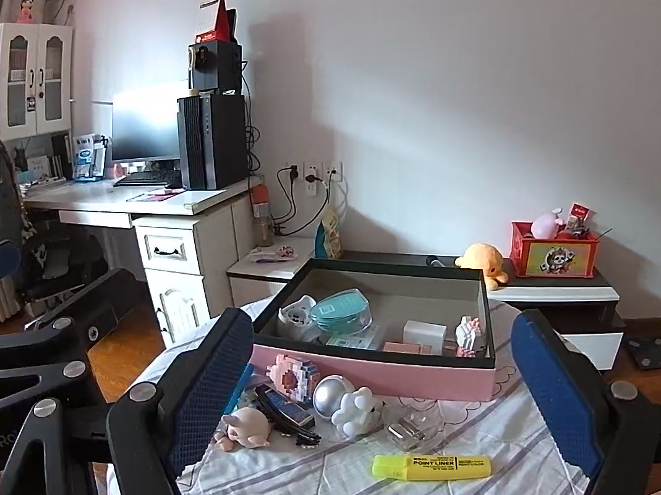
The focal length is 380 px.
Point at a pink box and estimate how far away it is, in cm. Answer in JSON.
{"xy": [375, 375], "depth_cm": 37.8}
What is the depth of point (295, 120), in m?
1.58
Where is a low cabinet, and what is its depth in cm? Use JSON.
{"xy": [548, 291], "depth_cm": 125.8}
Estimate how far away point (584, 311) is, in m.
1.25
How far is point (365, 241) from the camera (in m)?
1.66
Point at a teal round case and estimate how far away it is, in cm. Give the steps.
Location: (341, 309)
Endpoints: (313, 322), (369, 306)
Apparent span = √((369 − 313)² + (322 − 306)²) = 58 px
True span ≈ 6.9 cm
Depth = focal length × true span / apparent span = 380 × 6.9 / 58 = 45.2 cm
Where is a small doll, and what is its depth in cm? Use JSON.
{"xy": [245, 427], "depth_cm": 29.0}
